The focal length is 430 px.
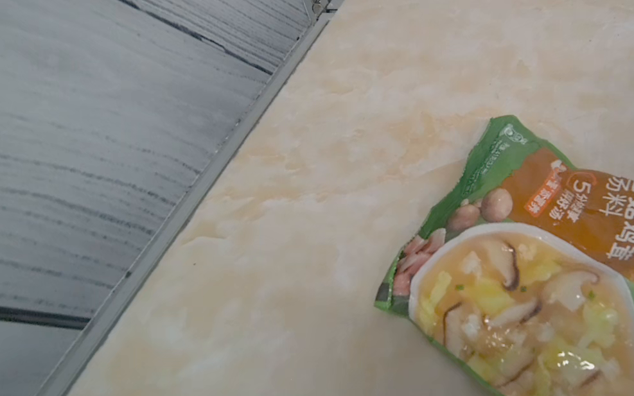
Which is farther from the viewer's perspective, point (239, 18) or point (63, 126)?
point (239, 18)

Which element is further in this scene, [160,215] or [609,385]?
[160,215]

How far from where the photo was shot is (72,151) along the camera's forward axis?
30.0cm

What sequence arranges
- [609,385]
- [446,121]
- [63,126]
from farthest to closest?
[63,126]
[446,121]
[609,385]

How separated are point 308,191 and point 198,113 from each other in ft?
0.465

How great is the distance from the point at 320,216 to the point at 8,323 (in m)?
0.168

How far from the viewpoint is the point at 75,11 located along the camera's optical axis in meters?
0.297

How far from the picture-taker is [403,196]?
9.47 inches

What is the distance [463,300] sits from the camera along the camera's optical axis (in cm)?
17.6

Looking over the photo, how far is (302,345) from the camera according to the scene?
0.684 feet

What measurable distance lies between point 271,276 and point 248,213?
50 mm

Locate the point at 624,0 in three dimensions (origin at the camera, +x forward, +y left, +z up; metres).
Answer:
(0.282, -0.236, 0.144)

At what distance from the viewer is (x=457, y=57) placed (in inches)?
11.83

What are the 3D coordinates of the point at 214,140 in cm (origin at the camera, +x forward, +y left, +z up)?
(37.8, 7.7, 4.3)

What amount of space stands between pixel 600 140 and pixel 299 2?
0.316 metres

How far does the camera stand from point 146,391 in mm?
226

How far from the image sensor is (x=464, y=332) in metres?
0.170

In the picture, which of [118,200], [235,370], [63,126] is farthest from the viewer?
[118,200]

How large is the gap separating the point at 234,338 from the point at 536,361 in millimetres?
140

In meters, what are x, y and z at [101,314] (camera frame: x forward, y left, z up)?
(0.278, 0.113, -0.060)

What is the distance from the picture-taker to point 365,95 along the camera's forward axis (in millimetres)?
308

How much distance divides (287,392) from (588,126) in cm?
20.8

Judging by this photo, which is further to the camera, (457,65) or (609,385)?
(457,65)
